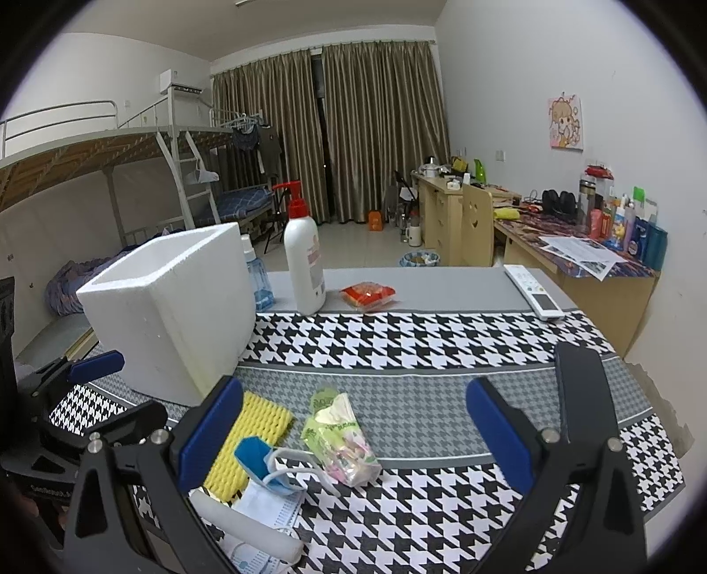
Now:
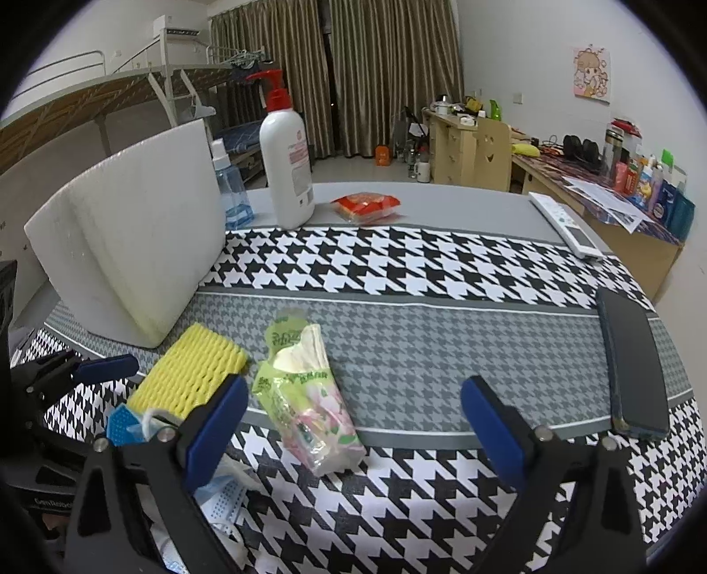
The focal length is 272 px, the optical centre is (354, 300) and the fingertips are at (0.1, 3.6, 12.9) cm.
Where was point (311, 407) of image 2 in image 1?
[345, 444]
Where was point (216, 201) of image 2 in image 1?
[249, 292]
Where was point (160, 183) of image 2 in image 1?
[214, 282]
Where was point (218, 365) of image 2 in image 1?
[273, 422]
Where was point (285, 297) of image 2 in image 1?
[313, 373]
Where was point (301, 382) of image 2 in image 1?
[338, 429]
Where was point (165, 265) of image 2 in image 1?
[218, 346]
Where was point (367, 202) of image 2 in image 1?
[370, 293]
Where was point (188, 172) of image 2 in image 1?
[231, 271]
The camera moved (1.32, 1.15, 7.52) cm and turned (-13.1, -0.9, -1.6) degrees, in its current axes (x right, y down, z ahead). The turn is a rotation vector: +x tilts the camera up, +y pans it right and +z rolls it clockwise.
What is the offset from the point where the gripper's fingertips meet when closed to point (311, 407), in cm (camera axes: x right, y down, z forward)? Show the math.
In image 1: (345, 444)
Lens distortion: noticeable, but triangulation still works here
With the camera's turn undone = (345, 444) rotated by (13.1, 0.9, 1.6) degrees = (347, 372)
Shift in x = 347 - 311 = 36 px
Pixels from centre = 347 - 354 = -7 px
Depth = (focal length * move right - pixels from centre * move ahead) / shift = (272 * 1.32 - (-7) * 7.52) / 36 = (359.04 - (-52.64)) / 36 = 411.68 / 36 = 11.4 cm
Right of the camera ~ -1.9 cm
Down from the camera ~ 4.8 cm
Offset = (right, down, depth) - fingertips = (-1.9, 4.8, 11.4) - (0.1, 3.6, 12.9) = (-2.0, 1.2, -1.5) cm
Is that point where the fingertips would close? maybe
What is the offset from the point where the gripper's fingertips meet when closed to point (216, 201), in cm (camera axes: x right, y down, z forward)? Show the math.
In image 1: (249, 292)
Lens distortion: too large to triangulate
Depth by eye ~ 22.1 cm
Right of the camera ~ -13.1 cm
Down from the camera ~ -9.4 cm
Offset = (right, down, depth) - fingertips = (-13.1, -9.4, 22.1) - (0.1, 3.6, 12.9) = (-13.2, -13.0, 9.2) cm
Is that point where the fingertips would close? no
